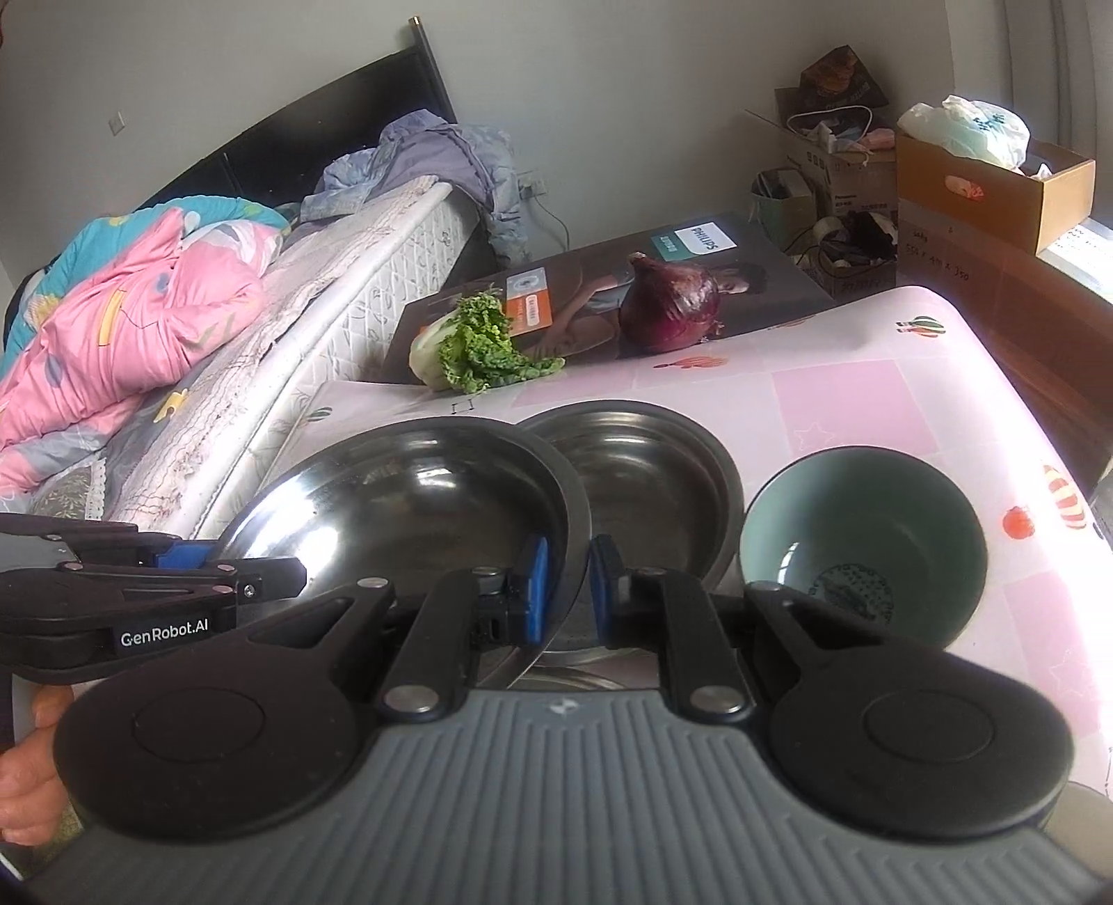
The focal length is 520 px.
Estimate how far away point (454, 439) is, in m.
0.201
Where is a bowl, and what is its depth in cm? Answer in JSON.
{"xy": [867, 529], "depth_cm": 22.3}
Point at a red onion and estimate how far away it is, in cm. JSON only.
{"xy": [670, 306], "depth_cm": 45.1}
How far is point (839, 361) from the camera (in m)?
0.352
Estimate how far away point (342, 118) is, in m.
1.406
